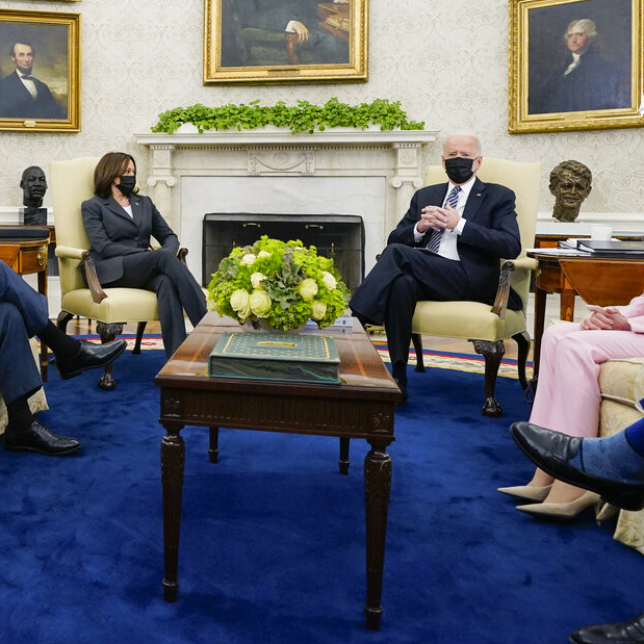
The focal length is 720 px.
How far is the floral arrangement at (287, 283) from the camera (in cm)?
197.2
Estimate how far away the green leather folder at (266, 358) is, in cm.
160.4
